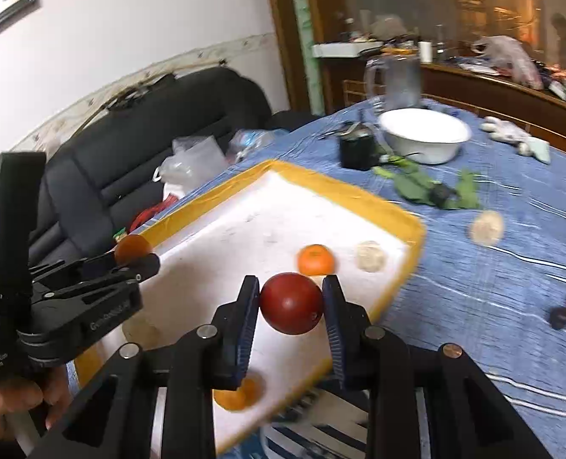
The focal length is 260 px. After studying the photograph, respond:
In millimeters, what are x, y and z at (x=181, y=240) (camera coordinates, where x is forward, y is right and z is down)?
(303, -124, 14)

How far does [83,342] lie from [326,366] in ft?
0.446

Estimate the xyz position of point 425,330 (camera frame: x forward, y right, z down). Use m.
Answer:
(0.178, 0.114, 0.084)

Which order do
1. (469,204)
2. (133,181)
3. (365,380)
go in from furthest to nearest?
(133,181) → (469,204) → (365,380)

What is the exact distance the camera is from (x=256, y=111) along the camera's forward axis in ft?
3.774

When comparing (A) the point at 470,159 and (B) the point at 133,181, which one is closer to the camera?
(A) the point at 470,159

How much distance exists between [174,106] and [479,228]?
107.2cm

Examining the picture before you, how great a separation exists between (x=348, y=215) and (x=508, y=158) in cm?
34.8

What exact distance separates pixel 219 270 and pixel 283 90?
1490mm

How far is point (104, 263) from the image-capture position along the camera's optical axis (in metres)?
0.184

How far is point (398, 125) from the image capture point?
1.263 feet

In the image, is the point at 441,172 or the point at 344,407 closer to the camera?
the point at 344,407

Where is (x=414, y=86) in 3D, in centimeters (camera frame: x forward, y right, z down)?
(38.6, 24.4, -26.3)

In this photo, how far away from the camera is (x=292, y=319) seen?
0.335 feet

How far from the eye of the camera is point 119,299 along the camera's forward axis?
0.120 metres

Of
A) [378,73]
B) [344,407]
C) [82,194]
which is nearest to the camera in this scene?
[344,407]

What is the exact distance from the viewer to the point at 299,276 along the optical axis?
0.112 metres

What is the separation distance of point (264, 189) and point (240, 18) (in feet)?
4.431

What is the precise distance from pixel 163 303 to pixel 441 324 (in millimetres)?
261

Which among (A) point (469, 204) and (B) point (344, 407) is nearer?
(B) point (344, 407)

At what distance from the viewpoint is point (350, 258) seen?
24.9cm

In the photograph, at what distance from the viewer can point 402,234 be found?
0.767ft

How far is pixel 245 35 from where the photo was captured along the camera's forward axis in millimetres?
1160
